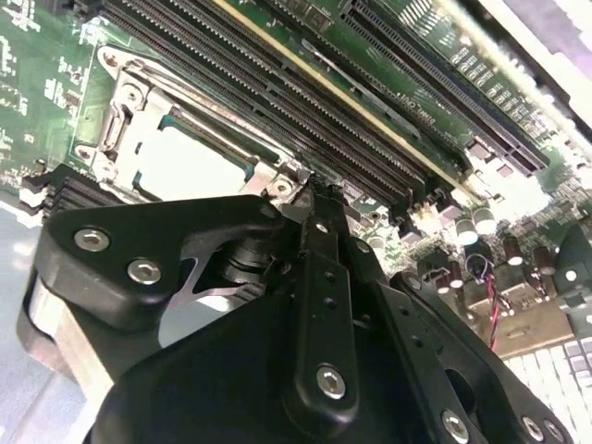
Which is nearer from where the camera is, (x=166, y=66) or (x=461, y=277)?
(x=166, y=66)

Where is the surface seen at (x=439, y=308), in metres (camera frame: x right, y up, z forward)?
(0.044, -0.026, 0.110)

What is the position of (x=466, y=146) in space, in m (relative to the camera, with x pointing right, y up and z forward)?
(0.065, 0.028, 0.139)

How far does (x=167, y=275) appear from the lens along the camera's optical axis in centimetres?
7.2

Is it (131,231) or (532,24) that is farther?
(131,231)

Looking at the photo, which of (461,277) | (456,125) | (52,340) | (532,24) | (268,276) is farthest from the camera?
(461,277)

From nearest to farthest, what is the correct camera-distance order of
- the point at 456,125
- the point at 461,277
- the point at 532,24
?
the point at 532,24 → the point at 456,125 → the point at 461,277

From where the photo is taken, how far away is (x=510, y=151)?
12.5 centimetres

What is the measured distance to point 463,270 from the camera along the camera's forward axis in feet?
0.60

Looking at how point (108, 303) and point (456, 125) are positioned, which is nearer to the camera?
point (108, 303)

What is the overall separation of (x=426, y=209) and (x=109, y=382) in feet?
0.40

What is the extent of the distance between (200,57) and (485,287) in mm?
165

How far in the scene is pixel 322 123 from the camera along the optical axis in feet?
0.45

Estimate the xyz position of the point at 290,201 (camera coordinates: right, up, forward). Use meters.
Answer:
(-0.001, 0.008, 0.163)

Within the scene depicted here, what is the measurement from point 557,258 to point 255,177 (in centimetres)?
14.1

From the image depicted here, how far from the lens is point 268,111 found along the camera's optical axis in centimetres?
13.9

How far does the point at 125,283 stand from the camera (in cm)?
6.6

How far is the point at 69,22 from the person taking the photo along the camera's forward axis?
0.424ft

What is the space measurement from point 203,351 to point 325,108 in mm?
99

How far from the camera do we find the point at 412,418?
0.07 meters

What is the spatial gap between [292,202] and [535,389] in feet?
0.43

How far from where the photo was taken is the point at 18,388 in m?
0.17

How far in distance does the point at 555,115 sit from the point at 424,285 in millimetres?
75
